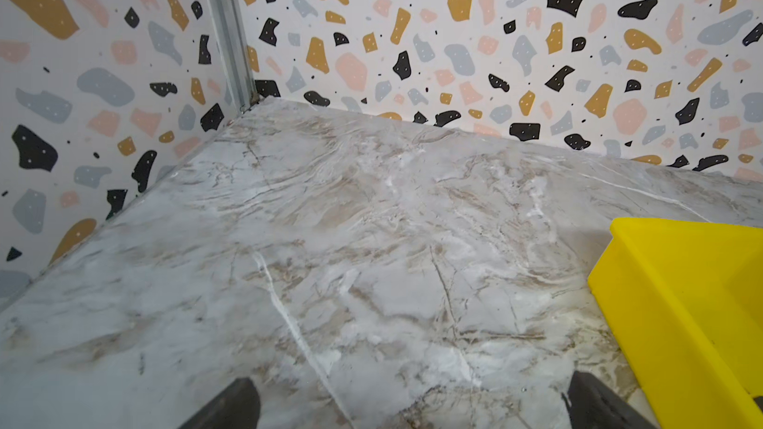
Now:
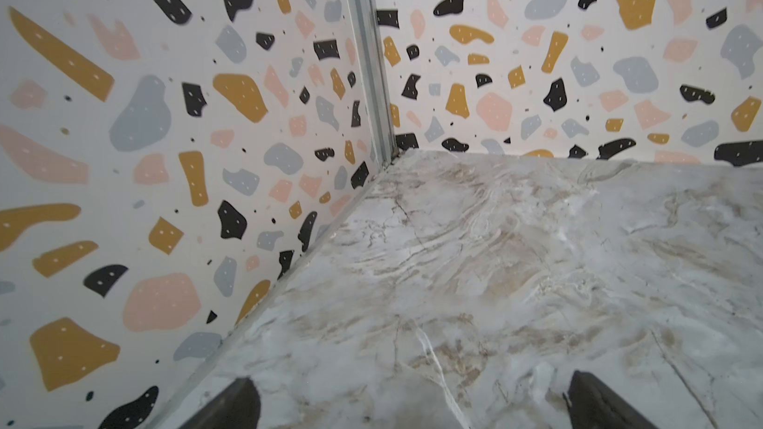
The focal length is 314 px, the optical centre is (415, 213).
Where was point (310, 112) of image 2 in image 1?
[141, 39]
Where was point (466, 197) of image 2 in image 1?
[318, 147]
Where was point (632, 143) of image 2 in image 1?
[458, 115]
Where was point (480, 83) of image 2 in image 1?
[338, 42]
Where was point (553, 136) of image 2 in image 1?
[401, 101]
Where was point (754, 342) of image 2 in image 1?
[485, 249]
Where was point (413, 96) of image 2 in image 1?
[271, 41]
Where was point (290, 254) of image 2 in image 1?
[122, 193]
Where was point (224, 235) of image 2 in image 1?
[25, 165]
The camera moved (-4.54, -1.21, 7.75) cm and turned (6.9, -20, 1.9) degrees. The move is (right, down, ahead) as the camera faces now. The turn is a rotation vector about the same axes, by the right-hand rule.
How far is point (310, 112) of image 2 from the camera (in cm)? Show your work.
Same point in image 1: (141, 39)
Lens distortion: small, but non-square pixels can throw off triangulation
Estimated depth ≈ 43.7 cm
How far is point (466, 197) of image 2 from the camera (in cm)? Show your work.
Same point in image 1: (318, 147)
Lens distortion: small
Corrected for the turn = (318, 147) rotated by (-6.9, 20, -1.9) degrees = (430, 189)
Shift in x = 430 - 466 = -36 px
Pixels from centre = 430 - 415 = 15 px
Depth = (focal length * move right - pixels from centre * move ahead) / shift = (314 * (-4.54) - 15 * 7.75) / (-36) = (-1425.56 - 116.25) / (-36) = -1541.81 / (-36) = 42.8 cm
